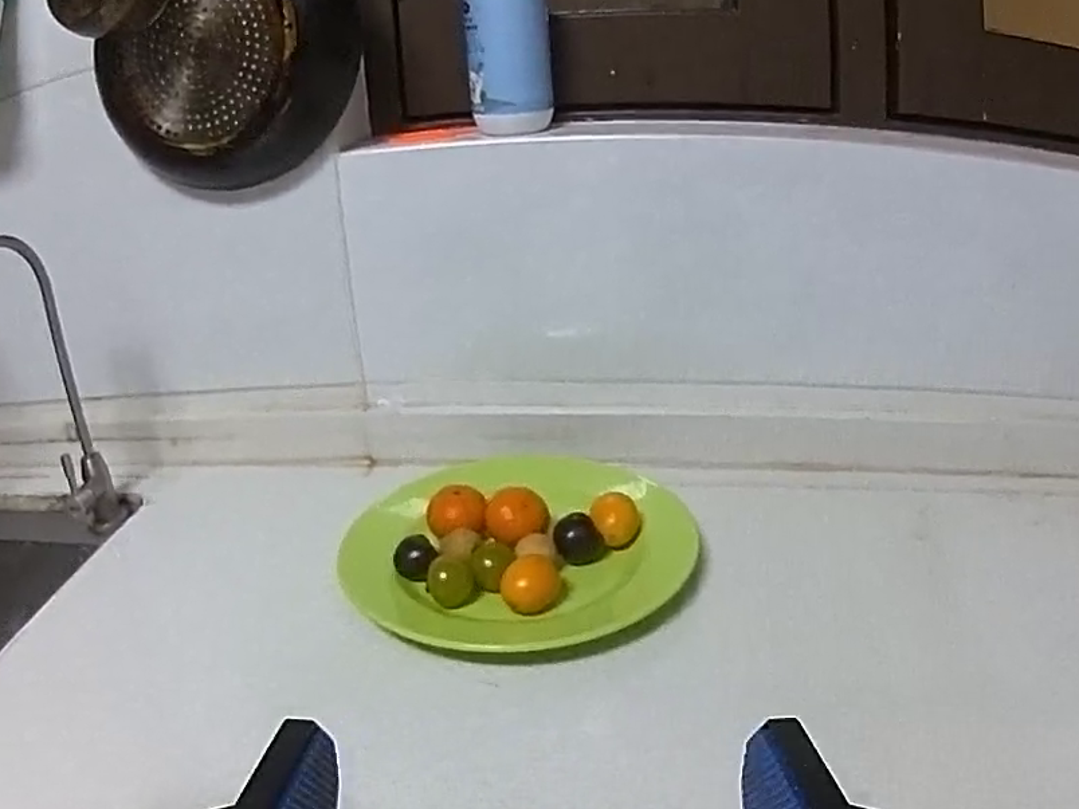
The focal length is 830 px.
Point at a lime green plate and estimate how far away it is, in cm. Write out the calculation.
Location: (620, 590)
Edges: (338, 555), (698, 555)
Size in the image = 698 - 338 = 360 px
True size ≈ 21.3 cm
Depth = focal length * true size / size in the image = 830 * 21.3 / 360 = 49.1 cm
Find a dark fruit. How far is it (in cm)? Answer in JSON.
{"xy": [576, 535], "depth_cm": 47.9}
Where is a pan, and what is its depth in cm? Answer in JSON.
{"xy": [240, 75], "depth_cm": 47.4}
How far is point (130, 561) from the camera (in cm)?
52.9
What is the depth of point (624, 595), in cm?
44.4
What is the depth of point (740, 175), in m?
0.510
